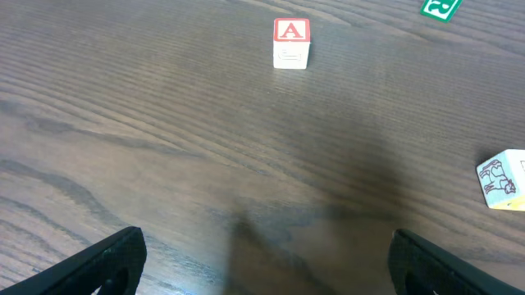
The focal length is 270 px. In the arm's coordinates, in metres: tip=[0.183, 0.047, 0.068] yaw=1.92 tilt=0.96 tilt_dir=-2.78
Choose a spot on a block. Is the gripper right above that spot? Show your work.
Block: at (290, 28)
Where the gripper would land: (264, 264)
Gap right in the image ≈ 0.021 m
Gap up in the image ≈ 0.178 m
Image right, in the arm's axes = (cos(yaw), sin(yaw)) = (cos(1.92), sin(1.92)) = (-0.342, 0.940)
Image up, in the arm's axes = (-sin(yaw), cos(yaw)) = (-0.940, -0.342)
Move = gap right × image right + gap up × image up = 0.021 × (-0.342, 0.940) + 0.178 × (-0.940, -0.342) = (-0.175, -0.041) m
New position = tip + move = (0.183, 0.047) + (-0.175, -0.041) = (0.008, 0.006) m
Length of the move = √((-0.175)² + (-0.041)²) = 0.180 m
Lined up (within 0.02 m)? 0.180 ≥ 0.02, so no
